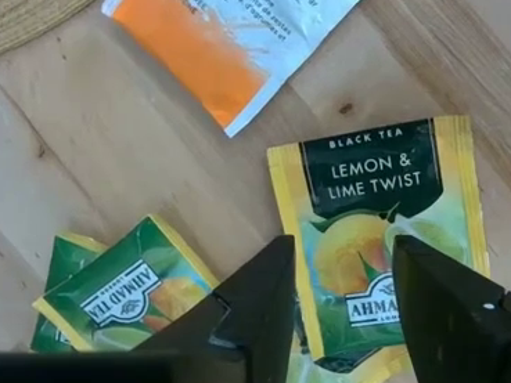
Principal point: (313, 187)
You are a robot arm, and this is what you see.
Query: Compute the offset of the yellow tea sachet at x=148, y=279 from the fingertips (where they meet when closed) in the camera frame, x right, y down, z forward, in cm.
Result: -7.0, 1.6, 5.6
